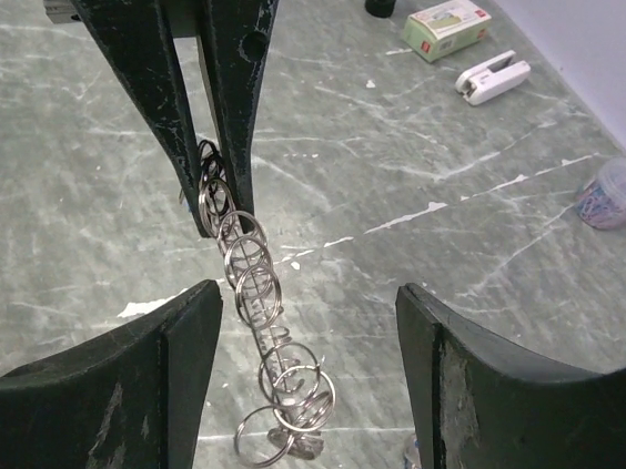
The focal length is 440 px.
point x=497, y=180 distance to camera = 48.2cm.
point-to-point distance point x=161, y=302–point x=226, y=431 = 11.6cm.
point x=128, y=413 depth estimate = 8.0cm.
camera-nearest of point x=226, y=431 and point x=482, y=34 = Point x=226, y=431.
point x=194, y=416 camera depth = 12.0cm.
